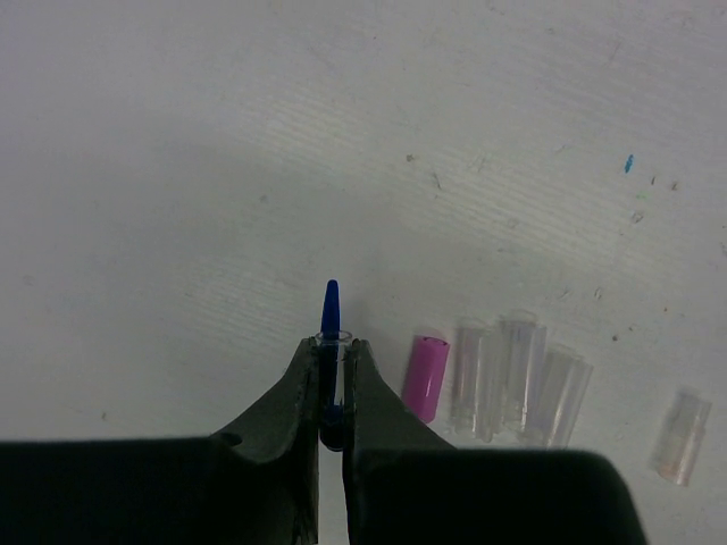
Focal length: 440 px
(1) If you stretched a string from the surface at column 311, row 521 straight to the surface at column 220, row 417, how long would it be? [meters]
Solution: 0.099 meters
(2) If you stretched a string from the surface at column 433, row 365 straight to the surface at column 487, row 328, how long would it be? [meters]
Solution: 0.025 meters
(3) If you stretched a string from the surface at column 58, row 305 straight to the surface at column 491, row 357, how long would it be? [meters]
Solution: 0.171 meters
(4) So is the surface at column 487, row 328 further from the camera than 0.1 meters, would you say?
Solution: yes
(5) How far away does the surface at column 220, row 417 sit from the point where this was shot? [meters]
Solution: 0.177 meters
(6) How far away from the viewer does the surface at column 433, row 365 sit? [meters]
Solution: 0.168 meters
